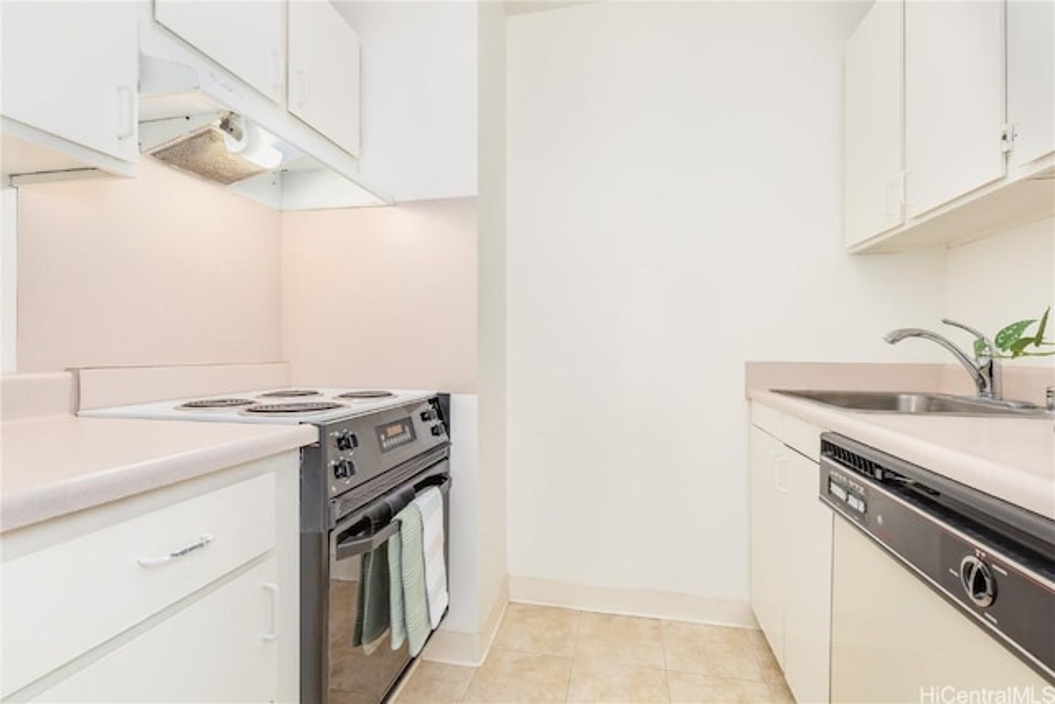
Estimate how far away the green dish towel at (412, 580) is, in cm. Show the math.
Edges: (407, 506), (419, 652)
Actual size ≈ 38.5 cm
Size in the image = √((419 - 407)² + (652 - 506)²) = 146 px
Focal length ≈ 510 px
Depth = focal length × actual size / size in the image = 510 × 38.5 / 146 = 134.5 cm
